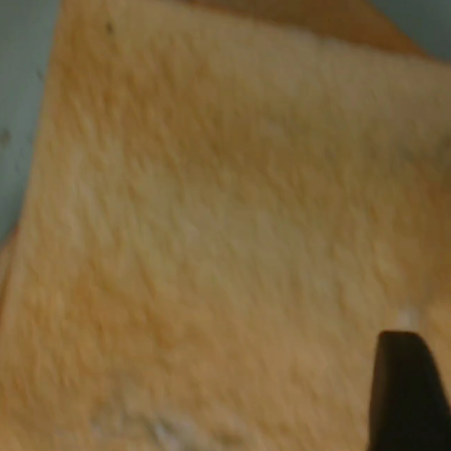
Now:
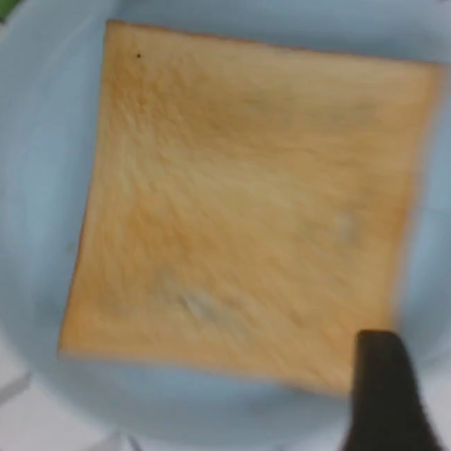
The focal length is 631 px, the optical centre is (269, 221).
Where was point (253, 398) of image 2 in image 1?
out of view
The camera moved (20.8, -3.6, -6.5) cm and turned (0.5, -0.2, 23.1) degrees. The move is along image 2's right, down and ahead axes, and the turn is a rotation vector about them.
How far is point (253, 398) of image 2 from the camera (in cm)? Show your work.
Match in image 1: out of view, so can't triangulate
Depth by eye ≈ 24.7 cm
